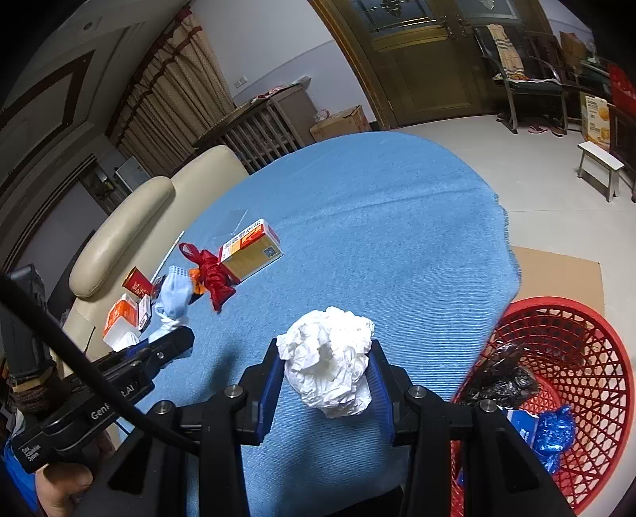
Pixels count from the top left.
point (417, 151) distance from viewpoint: 35.5 cm
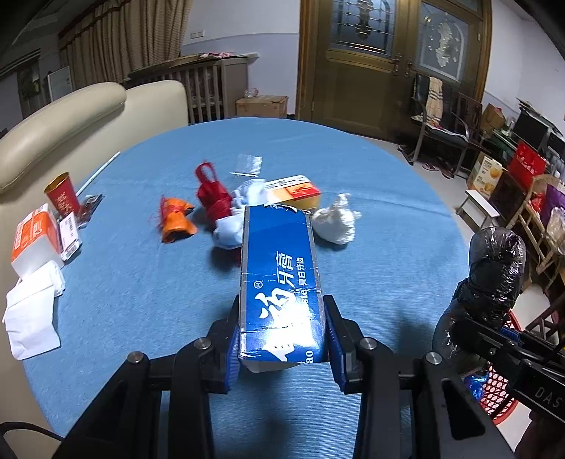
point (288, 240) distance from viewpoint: 12.1 cm
